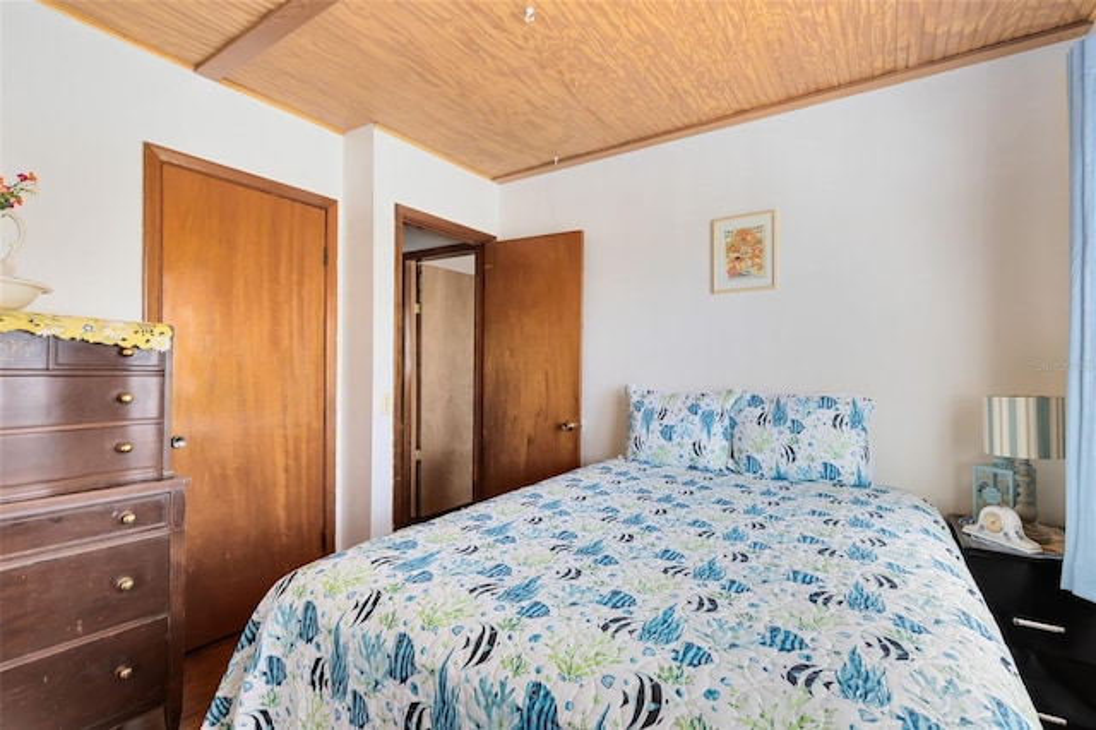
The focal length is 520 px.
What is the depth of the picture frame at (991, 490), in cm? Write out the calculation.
Endpoints: (974, 465), (974, 516)
Actual size ≈ 20.0 cm
Apparent size = 516 - 465 = 51 px
Distance from the camera = focal length × actual size / apparent size = 520 × 20.0 / 51 = 203.9 cm
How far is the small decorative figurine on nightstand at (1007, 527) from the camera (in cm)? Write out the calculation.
Endpoints: (963, 525), (1042, 552)
Actual size ≈ 29.4 cm
Apparent size = √((1042 - 963)² + (552 - 525)²) = 83 px
Distance from the camera = focal length × actual size / apparent size = 520 × 29.4 / 83 = 184.2 cm
